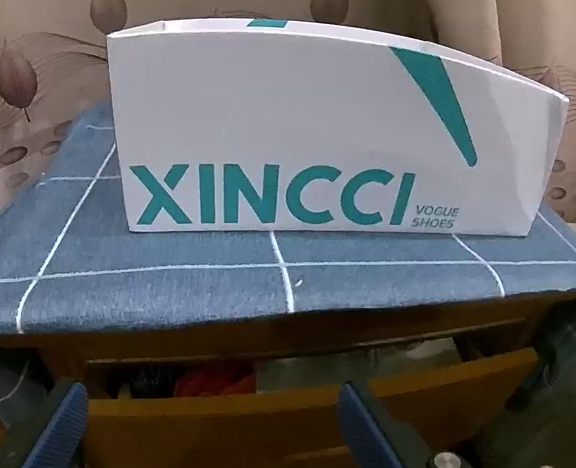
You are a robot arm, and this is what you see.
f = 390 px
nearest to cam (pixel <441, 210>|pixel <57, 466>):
pixel <57, 466>
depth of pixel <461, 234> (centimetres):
27.1
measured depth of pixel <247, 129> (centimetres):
20.3
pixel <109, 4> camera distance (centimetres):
41.8
